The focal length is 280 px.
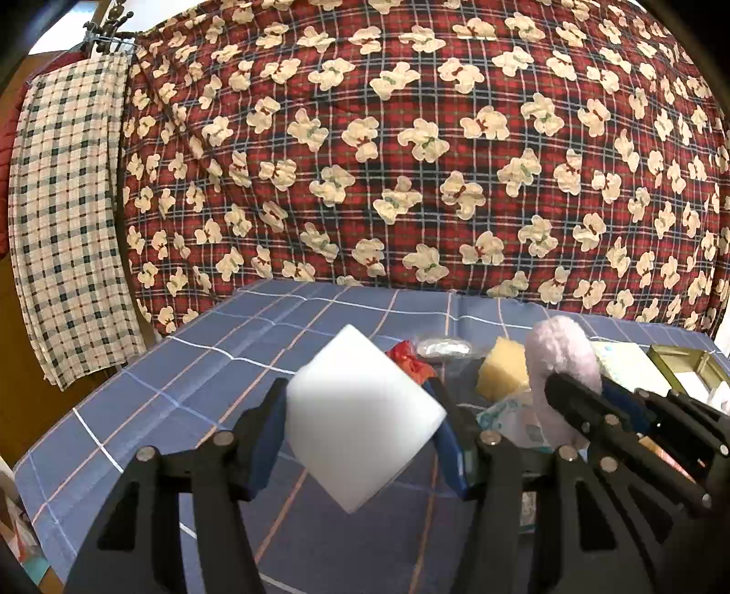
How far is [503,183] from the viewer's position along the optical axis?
0.347m

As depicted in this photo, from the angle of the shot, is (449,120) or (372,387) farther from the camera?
(449,120)

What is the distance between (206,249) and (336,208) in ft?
1.134

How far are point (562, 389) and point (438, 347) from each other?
0.471 feet

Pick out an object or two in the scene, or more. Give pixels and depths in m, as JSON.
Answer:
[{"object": "white foam block", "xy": [363, 418], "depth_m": 0.093}, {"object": "blue checked worktop", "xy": [192, 375], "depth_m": 0.258}]

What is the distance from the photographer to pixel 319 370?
10.6cm

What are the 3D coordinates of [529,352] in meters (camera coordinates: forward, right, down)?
(0.124, 0.089, 0.021)

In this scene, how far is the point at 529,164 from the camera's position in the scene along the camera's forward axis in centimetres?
32.0

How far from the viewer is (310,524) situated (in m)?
0.132

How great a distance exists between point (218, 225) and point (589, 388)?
0.658 metres

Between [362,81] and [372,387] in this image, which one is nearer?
[372,387]

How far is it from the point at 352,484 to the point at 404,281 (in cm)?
41.9

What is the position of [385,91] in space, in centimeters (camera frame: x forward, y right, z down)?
(32.5, 4.3, -33.7)

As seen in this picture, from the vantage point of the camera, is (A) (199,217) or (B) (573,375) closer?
(B) (573,375)

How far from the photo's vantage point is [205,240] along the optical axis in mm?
564

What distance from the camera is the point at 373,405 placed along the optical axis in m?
0.095

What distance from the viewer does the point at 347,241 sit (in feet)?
1.520

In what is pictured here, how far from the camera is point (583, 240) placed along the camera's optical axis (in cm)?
34.7
